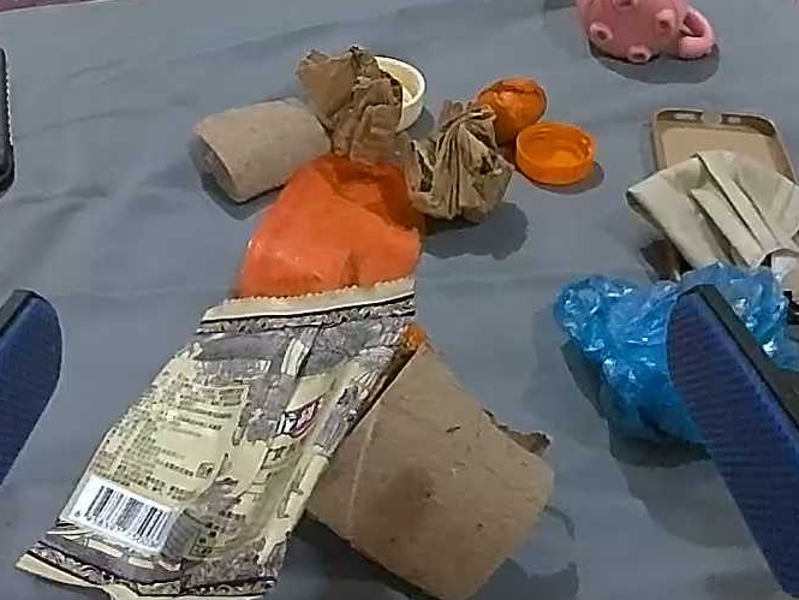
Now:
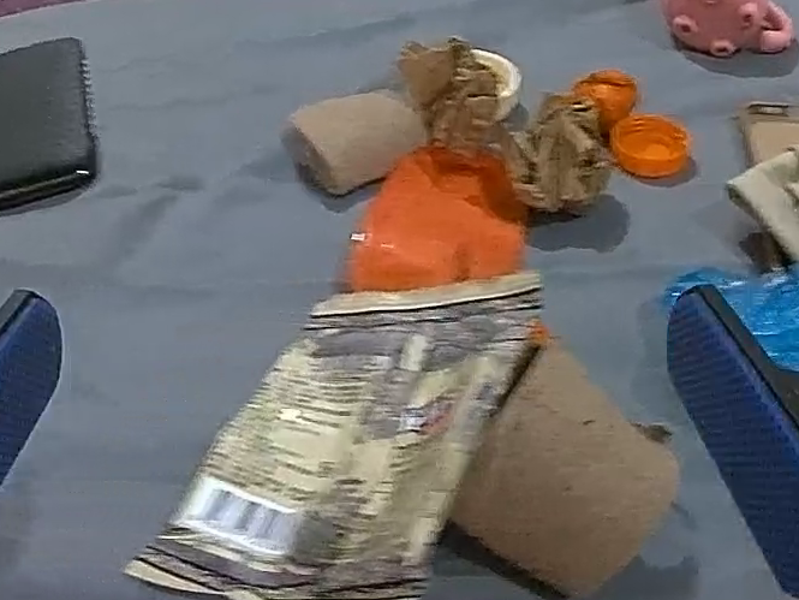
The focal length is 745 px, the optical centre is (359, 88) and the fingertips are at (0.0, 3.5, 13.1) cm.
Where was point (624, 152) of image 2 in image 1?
[528, 159]
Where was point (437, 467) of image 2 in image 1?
[299, 469]
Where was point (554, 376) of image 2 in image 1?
[420, 384]
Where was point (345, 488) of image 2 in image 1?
[220, 489]
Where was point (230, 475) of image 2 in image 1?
[114, 474]
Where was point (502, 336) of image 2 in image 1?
[375, 342]
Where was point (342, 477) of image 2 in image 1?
[219, 478]
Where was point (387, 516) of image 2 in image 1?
[253, 517]
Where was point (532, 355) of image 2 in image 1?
[403, 361]
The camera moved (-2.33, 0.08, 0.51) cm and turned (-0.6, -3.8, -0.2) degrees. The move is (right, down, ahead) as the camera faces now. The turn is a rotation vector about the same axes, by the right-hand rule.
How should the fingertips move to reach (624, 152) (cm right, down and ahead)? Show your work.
Same point in image 1: (528, 159)
Lens distortion: too large to triangulate
Depth by eye ≈ 34.6 cm
Right of the camera ≈ 12.9 cm
Down from the camera ≈ 3.1 cm
Offset = (right, down, depth) - fingertips = (12.9, 3.1, 34.6) - (0.0, 3.5, 13.1) = (12.9, -0.4, 21.5) cm
Between the fingers? no
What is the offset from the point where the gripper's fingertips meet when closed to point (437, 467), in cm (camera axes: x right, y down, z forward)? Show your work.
Same point in image 1: (299, 469)
Lens distortion: too large to triangulate
Depth by eye ≈ 16.3 cm
Right of the camera ≈ 1.9 cm
Down from the camera ≈ 9.2 cm
Offset = (right, down, depth) - fingertips = (1.9, 9.2, 16.3) - (0.0, 3.5, 13.1) = (1.9, 5.7, 3.2) cm
Between the fingers? no
